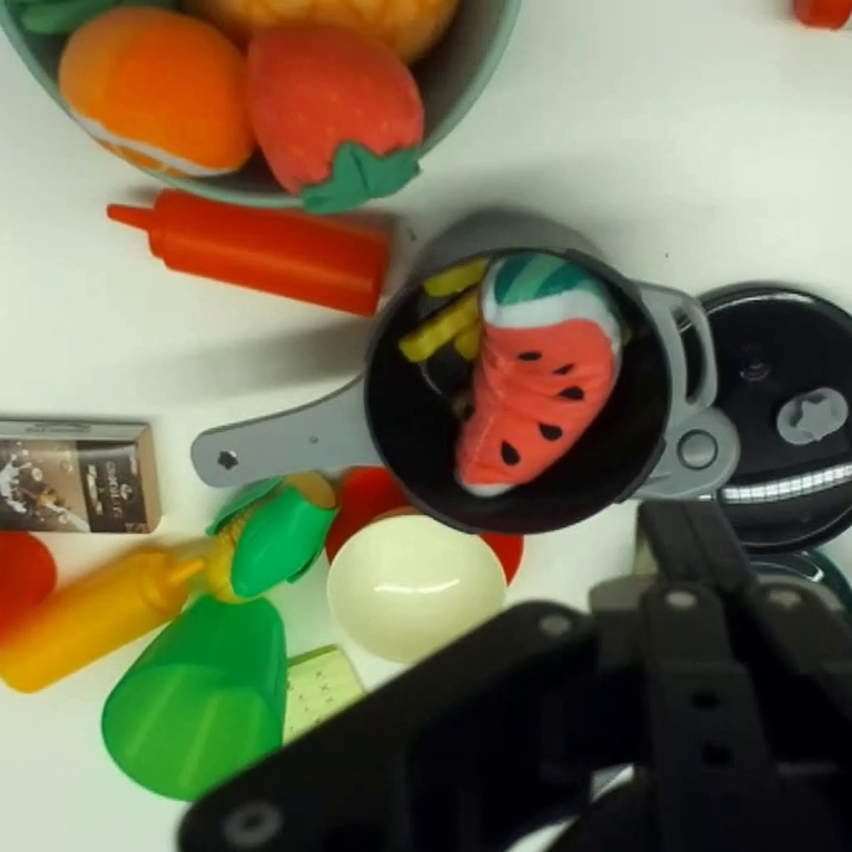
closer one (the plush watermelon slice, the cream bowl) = plush watermelon slice
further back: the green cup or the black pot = green cup
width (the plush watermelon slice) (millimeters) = 55
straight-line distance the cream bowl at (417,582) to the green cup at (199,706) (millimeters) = 124
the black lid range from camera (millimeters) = 397
